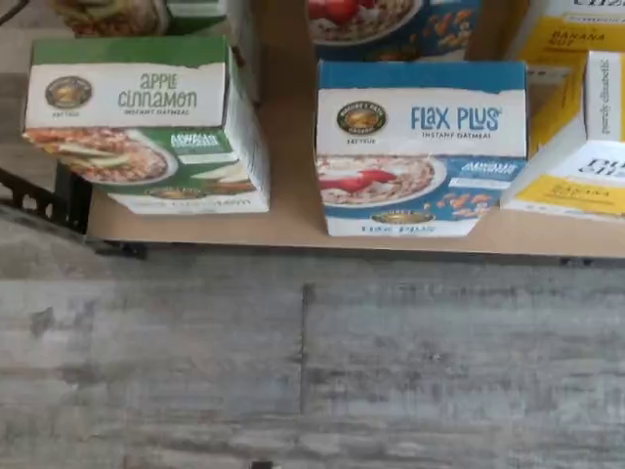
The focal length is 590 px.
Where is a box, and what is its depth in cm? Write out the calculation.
Location: (422, 146)
Endpoints: (316, 148), (525, 149)
Size in pixels = √((525 − 316)² + (149 − 148)²) = 209 px
Actual size ≈ 12.1 cm
Distance from the camera = focal length × actual size / size in pixels = 590 × 12.1 / 209 = 34.2 cm
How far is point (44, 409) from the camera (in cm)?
62.1
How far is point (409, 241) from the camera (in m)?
0.539
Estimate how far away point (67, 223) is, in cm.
52.6
